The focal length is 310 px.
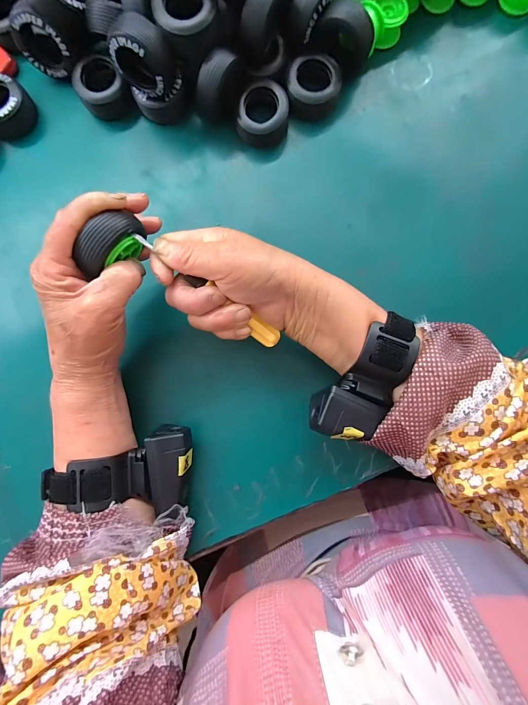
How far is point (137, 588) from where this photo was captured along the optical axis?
202mm

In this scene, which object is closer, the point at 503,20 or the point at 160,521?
the point at 160,521

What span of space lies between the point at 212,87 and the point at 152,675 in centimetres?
42.1

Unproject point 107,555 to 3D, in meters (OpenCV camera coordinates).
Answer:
(-0.104, 0.135, 0.206)

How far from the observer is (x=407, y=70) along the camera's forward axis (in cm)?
29.4

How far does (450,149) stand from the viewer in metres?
0.292

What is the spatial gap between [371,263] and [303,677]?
29.3cm

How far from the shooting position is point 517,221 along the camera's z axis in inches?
11.38

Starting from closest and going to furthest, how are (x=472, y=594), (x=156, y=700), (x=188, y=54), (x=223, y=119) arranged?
1. (x=472, y=594)
2. (x=156, y=700)
3. (x=188, y=54)
4. (x=223, y=119)

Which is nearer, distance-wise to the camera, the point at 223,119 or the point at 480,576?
the point at 480,576

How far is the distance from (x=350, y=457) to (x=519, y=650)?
147 millimetres

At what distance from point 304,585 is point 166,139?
39.3 cm

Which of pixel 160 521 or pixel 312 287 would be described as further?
pixel 160 521

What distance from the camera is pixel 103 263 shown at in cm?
20.1

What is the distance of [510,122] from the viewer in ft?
0.964

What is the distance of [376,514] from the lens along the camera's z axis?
312mm

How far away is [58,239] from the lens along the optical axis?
0.188 metres

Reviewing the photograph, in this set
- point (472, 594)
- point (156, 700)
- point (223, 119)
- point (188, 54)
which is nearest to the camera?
point (472, 594)

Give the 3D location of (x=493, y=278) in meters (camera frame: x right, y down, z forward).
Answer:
(0.219, -0.071, 0.295)

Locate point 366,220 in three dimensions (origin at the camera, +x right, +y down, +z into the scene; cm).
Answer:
(9.4, -12.1, 28.6)

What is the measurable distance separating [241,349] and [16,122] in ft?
0.980

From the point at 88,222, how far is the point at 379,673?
294mm

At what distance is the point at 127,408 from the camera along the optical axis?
0.258 m
